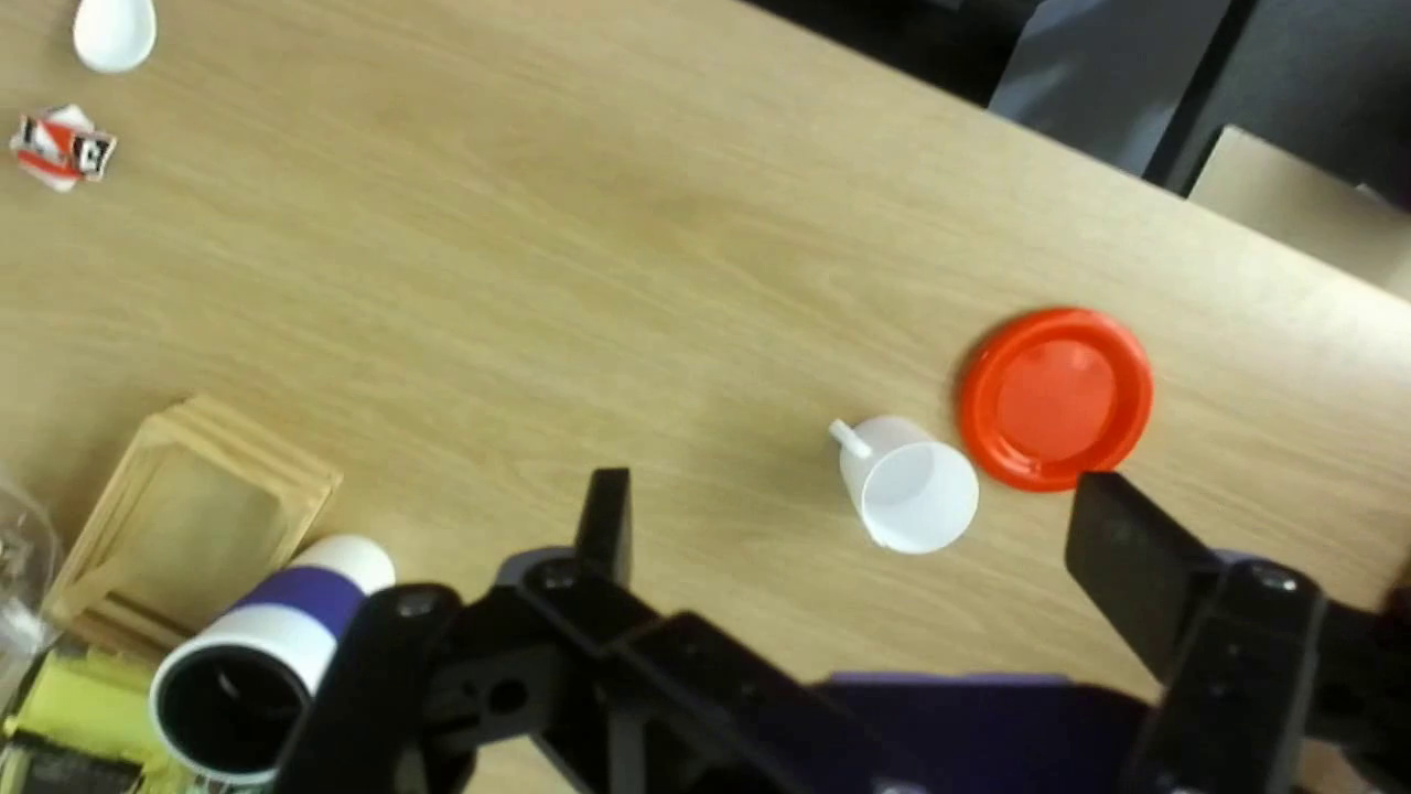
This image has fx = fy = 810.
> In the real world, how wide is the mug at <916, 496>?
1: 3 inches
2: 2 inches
1
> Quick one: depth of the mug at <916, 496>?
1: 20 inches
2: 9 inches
1
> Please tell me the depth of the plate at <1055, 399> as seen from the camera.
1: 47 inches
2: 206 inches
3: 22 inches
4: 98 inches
3
